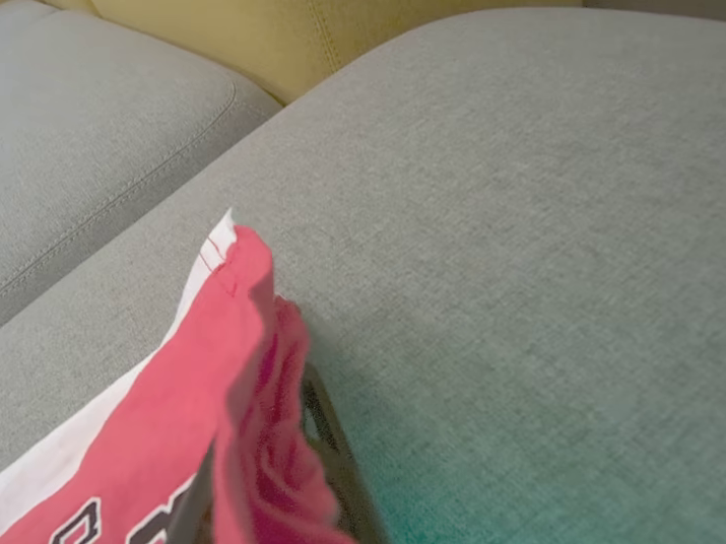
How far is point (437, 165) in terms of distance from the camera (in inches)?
9.08

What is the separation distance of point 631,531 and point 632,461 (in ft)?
0.05

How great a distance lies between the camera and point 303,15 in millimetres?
438

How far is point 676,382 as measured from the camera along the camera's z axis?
134 millimetres

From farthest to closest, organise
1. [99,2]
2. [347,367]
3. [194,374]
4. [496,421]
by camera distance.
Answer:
[99,2] > [347,367] > [496,421] > [194,374]

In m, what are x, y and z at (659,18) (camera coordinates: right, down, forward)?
(0.138, -0.118, 0.275)

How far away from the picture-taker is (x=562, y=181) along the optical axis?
0.656ft

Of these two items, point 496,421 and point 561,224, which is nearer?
point 496,421

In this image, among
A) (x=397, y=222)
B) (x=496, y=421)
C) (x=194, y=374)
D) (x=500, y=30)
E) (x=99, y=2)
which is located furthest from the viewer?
(x=99, y=2)

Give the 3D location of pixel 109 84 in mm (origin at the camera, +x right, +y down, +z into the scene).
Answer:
(-289, -216, 562)

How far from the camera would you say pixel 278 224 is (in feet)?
0.78

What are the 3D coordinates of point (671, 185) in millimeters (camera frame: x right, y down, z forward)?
(97, -27, 182)

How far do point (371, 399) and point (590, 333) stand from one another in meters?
0.06

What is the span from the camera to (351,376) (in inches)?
6.31

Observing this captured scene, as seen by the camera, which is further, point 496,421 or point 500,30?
point 500,30

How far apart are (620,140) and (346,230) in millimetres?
105

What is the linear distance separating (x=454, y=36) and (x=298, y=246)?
0.20 meters

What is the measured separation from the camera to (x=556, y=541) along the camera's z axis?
0.377 feet

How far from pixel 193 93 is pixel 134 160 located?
0.09 metres

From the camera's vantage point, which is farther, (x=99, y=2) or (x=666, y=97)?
(x=99, y=2)

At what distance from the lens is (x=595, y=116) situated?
8.84 inches

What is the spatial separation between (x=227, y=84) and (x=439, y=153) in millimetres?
328

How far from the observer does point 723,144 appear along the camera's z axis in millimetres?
187
